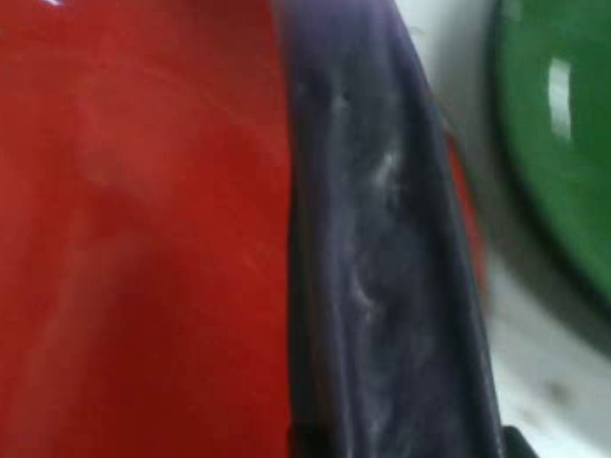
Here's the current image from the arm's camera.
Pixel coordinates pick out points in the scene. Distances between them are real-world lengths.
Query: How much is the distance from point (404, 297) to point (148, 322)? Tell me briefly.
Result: It comes to 14.2cm.
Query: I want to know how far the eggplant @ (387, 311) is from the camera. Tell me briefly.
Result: Depth: 16.8cm.
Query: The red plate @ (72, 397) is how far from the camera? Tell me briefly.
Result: It's 28.6cm away.
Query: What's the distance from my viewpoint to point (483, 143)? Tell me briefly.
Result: 33.6cm or so.
